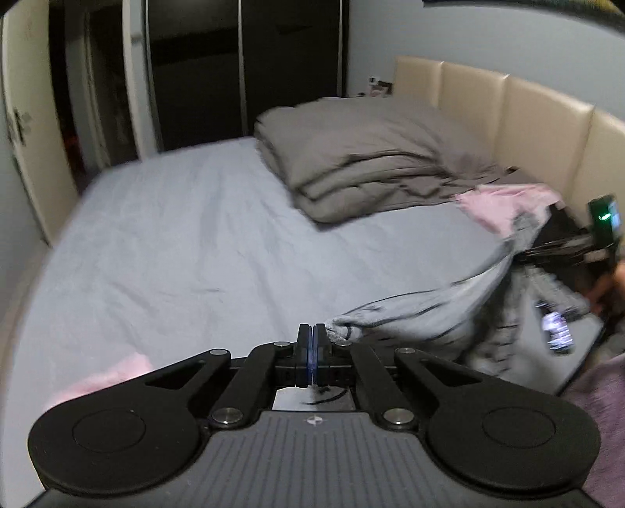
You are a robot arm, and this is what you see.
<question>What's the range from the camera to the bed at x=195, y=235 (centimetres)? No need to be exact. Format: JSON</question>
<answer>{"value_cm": 75}</answer>
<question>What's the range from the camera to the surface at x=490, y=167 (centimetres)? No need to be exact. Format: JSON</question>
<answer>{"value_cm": 103}</answer>
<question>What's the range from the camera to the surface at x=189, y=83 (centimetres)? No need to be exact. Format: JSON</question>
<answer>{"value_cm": 187}</answer>
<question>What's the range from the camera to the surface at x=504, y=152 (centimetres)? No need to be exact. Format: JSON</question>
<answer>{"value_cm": 114}</answer>
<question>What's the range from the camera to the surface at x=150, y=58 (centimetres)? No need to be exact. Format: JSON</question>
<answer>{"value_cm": 159}</answer>
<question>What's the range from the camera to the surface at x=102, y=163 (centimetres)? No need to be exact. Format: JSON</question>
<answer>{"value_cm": 259}</answer>
